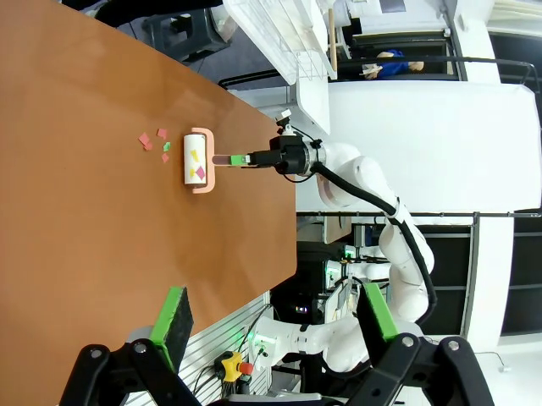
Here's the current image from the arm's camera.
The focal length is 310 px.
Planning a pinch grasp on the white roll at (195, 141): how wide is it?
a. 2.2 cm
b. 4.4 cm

b. 4.4 cm

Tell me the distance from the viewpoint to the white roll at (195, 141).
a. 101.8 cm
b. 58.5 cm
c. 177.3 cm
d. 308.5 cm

b. 58.5 cm

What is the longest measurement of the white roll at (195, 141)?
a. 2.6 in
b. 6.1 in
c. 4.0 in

c. 4.0 in

